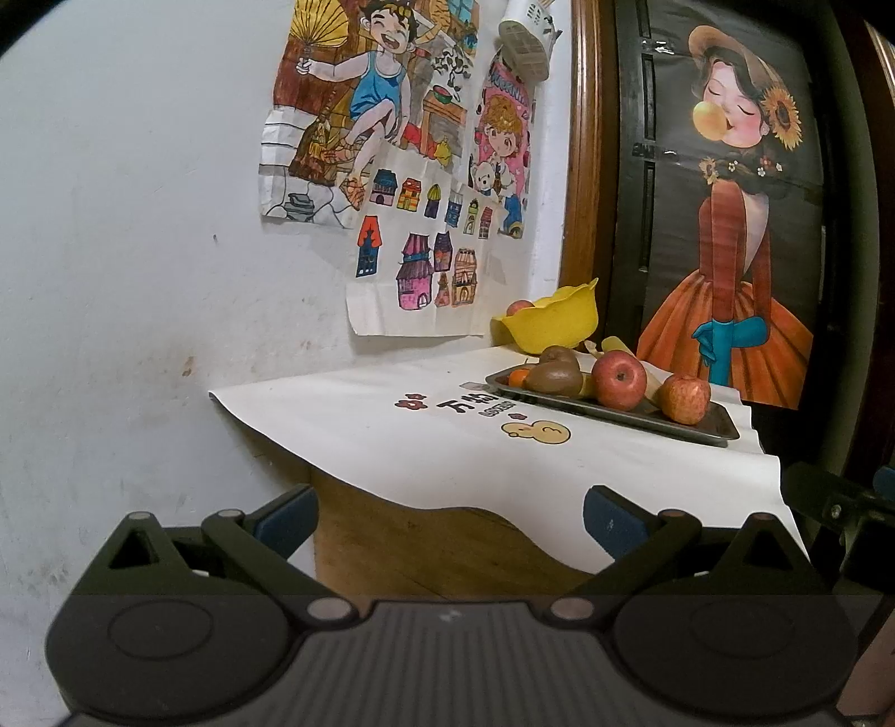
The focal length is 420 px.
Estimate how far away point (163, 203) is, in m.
0.27
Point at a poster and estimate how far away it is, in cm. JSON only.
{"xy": [734, 258], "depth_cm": 93.6}
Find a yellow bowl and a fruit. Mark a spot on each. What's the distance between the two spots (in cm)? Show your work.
Yellow bowl: pixel (564, 319), depth ~ 71.5 cm
Fruit: pixel (620, 377), depth ~ 44.5 cm
Gap in the image plane ~ 11.0 cm
Depth gap = 71.5 - 44.5 = 27.0 cm
Total distance = sqrt(gap in the image plane**2 + depth gap**2) = sqrt(11.0**2 + 27.0**2) = 29.2 cm
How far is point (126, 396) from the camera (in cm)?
27.9
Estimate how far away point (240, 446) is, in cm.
39.6
